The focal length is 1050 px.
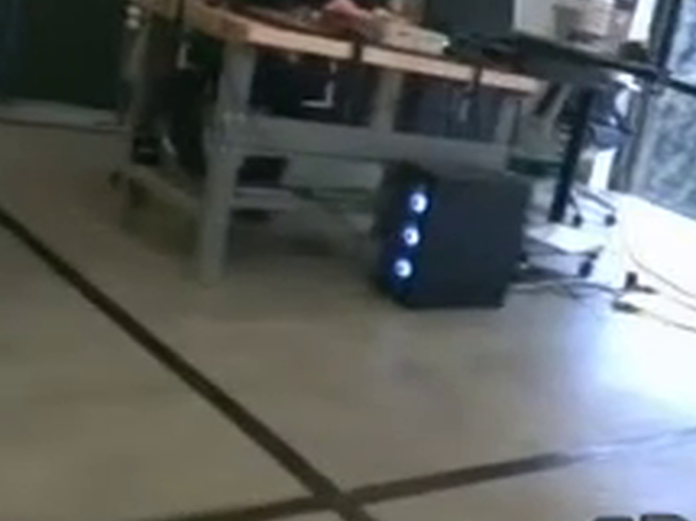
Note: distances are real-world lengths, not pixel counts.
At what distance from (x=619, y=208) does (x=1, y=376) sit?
3601 millimetres

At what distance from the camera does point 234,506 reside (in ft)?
7.38

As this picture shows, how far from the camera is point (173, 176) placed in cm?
392.5

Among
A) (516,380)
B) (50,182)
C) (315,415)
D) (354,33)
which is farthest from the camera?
(50,182)

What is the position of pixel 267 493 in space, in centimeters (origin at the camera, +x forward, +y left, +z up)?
(231.6, 17.0, -50.9)

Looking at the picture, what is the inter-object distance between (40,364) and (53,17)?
3.03m

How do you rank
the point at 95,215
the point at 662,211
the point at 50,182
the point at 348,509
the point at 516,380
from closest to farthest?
the point at 348,509
the point at 516,380
the point at 95,215
the point at 50,182
the point at 662,211

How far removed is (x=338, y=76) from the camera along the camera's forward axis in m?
3.75

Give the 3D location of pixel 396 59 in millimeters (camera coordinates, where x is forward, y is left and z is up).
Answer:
(3645, -179, 665)

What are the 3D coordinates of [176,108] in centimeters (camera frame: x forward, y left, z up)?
(391.8, 57.0, 51.7)

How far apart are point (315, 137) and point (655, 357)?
143.7 cm

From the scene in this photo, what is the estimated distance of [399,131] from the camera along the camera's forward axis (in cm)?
392.4

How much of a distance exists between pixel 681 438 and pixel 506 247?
114.6 cm

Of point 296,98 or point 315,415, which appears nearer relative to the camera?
point 315,415

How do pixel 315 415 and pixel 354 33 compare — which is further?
pixel 354 33

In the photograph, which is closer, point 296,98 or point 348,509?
point 348,509

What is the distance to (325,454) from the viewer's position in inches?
100.12

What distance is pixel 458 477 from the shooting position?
99.55 inches

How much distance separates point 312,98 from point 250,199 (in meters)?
0.40

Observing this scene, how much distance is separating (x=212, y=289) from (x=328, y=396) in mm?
830

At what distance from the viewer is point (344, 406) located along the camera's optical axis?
2849 mm

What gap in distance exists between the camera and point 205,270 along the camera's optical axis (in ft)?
11.99

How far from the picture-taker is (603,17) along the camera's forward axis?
4214 millimetres
